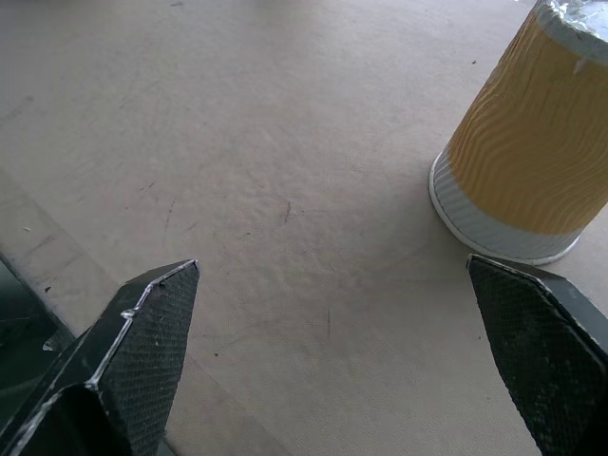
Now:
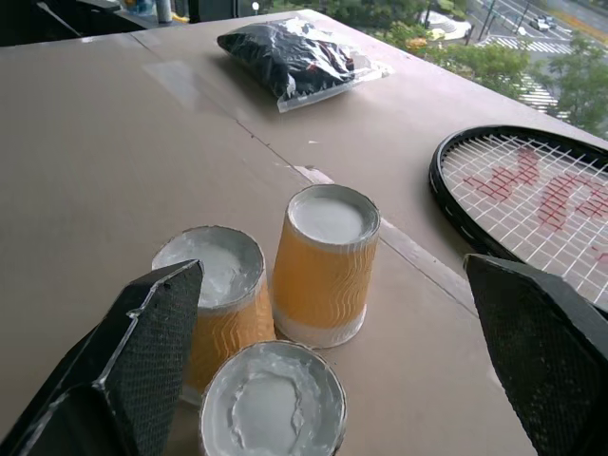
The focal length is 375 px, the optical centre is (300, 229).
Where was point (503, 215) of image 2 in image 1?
out of view
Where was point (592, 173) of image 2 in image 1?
out of view
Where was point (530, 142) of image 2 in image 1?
out of view
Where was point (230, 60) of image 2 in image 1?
out of view
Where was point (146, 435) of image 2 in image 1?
on the gripper
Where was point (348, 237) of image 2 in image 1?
out of view
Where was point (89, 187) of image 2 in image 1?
out of view
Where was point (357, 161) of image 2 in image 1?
out of view
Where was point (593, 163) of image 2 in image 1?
out of view
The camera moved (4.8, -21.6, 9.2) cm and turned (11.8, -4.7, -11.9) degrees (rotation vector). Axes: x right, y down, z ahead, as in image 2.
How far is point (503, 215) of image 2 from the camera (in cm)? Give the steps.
Match in image 1: out of view, so can't triangulate
Depth by eye ≈ 34.6 cm
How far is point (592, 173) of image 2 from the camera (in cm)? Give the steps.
Match in image 1: out of view, so can't triangulate
Depth by eye ≈ 41.3 cm
